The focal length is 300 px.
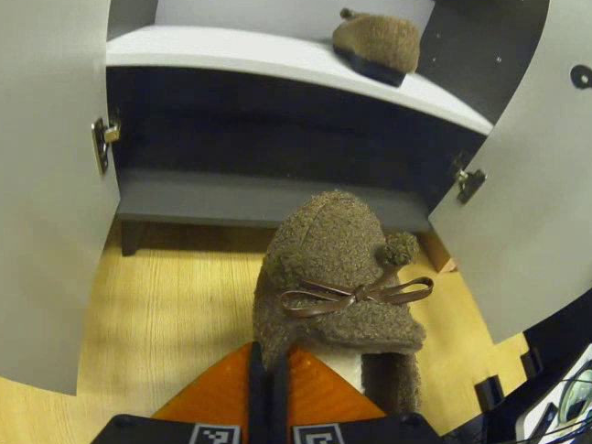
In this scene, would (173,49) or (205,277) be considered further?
(205,277)

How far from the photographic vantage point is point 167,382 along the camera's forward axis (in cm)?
37.2

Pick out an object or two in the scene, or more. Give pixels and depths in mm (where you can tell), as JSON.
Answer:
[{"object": "brown fuzzy slipper", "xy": [337, 269]}, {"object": "floor", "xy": [148, 323], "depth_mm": 429}]

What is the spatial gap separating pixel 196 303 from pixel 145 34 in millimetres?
512

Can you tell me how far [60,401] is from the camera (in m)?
0.27

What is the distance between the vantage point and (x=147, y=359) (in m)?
0.39

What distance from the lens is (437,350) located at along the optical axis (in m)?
0.54

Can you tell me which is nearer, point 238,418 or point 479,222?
point 238,418

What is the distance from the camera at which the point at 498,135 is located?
39.4 cm

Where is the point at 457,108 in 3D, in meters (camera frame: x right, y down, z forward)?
(0.254, -0.195, 0.373)

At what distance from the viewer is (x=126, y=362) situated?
1.210 ft

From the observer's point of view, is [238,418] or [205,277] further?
[205,277]

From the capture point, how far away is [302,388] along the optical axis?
87mm

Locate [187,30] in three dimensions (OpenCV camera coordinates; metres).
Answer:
(-0.161, -0.342, 0.342)

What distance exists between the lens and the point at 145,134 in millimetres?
559

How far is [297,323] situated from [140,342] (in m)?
0.41

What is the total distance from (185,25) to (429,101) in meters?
0.43

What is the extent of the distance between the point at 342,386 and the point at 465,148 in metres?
0.57
